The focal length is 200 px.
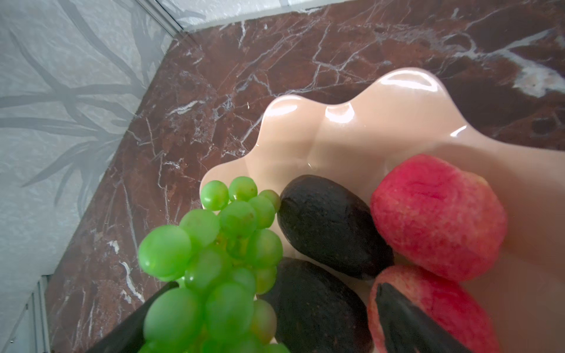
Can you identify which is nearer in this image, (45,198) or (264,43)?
(264,43)

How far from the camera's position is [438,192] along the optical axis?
0.094 meters

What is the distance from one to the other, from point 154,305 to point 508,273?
0.199 m

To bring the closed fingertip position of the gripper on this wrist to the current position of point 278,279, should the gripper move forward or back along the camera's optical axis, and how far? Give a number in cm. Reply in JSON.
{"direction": "forward", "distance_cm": 4.9}

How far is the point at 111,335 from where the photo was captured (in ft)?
0.211

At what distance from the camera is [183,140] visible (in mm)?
366

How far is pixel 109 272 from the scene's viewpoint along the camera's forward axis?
36.3 cm

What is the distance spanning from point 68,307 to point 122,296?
0.206 m

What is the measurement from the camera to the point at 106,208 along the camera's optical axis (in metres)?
0.446

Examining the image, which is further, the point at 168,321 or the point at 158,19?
the point at 158,19

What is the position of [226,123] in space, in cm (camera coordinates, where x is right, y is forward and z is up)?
(-8.0, 31.6, 8.0)

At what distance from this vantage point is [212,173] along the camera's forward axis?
0.191 meters

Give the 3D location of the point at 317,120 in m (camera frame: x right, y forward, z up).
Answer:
(0.036, 0.172, 0.046)

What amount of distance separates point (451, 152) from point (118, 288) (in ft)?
1.546

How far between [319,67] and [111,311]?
0.473 metres

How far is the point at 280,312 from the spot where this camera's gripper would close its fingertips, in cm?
5.1

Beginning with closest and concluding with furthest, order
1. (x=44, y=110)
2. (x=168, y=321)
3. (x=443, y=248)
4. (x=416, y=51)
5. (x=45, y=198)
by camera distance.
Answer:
(x=168, y=321)
(x=443, y=248)
(x=416, y=51)
(x=44, y=110)
(x=45, y=198)

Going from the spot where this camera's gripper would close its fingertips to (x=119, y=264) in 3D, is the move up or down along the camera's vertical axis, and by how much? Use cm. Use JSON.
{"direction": "down", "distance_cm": 9.6}

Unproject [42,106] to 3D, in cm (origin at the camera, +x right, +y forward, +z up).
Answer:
(-52.6, 44.4, 14.9)

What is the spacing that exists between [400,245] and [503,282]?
85mm

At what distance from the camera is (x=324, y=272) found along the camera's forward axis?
0.455ft

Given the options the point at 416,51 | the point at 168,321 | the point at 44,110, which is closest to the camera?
the point at 168,321

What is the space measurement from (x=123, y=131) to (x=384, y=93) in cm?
67.3

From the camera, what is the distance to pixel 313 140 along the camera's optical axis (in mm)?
182

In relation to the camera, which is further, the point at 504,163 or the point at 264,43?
the point at 264,43

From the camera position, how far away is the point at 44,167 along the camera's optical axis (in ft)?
1.553

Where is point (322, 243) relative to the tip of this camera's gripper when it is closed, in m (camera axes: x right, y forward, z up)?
(0.030, 0.039, 0.009)
